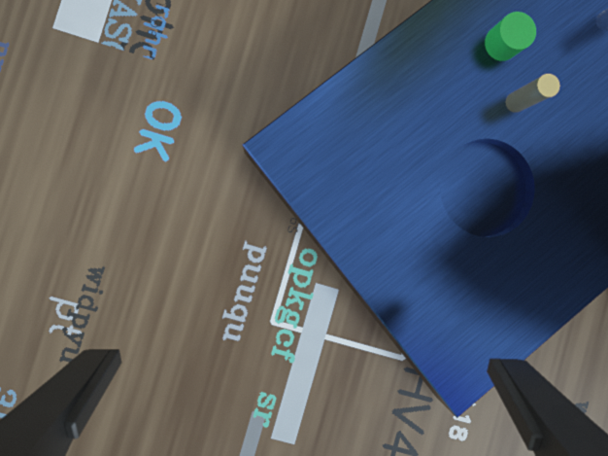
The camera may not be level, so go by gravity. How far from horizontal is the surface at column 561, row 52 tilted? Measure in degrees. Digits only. 0
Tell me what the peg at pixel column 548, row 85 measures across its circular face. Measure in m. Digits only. 0.007
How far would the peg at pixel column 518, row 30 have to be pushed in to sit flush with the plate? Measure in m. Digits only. 0.010
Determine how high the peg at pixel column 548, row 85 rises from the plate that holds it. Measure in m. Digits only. 0.018
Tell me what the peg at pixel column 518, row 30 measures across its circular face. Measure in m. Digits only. 0.013
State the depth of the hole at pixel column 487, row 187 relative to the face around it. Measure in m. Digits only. 0.005
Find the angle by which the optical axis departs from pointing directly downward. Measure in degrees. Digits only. 5
